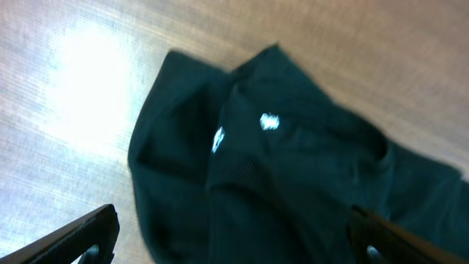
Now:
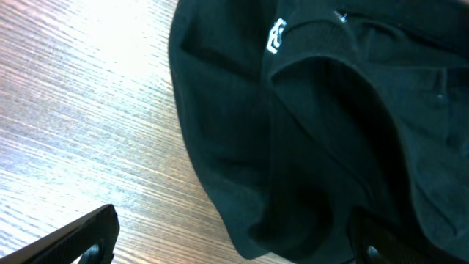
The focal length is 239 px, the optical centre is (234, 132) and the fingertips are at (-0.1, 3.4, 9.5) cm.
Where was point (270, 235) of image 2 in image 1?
out of view
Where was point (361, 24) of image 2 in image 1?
[291, 122]
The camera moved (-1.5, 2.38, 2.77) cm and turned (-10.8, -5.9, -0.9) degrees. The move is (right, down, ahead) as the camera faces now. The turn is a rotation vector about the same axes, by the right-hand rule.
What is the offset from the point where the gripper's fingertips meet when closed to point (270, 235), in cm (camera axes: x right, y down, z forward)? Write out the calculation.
In image 1: out of view, so can't triangulate
Depth by eye ≈ 16.8 cm
Right of the camera = (x − centre x) × depth / focal length = (270 − 234) × 16.8 / 239 = 2.5 cm
Down from the camera = (y − centre y) × depth / focal length = (235 − 132) × 16.8 / 239 = 7.2 cm
Offset = (right, down, depth) − fingertips = (2.5, 7.2, 16.8) − (-0.1, 3.4, 9.5) = (2.6, 3.8, 7.3) cm
Would the fingertips close on that exact spot? no
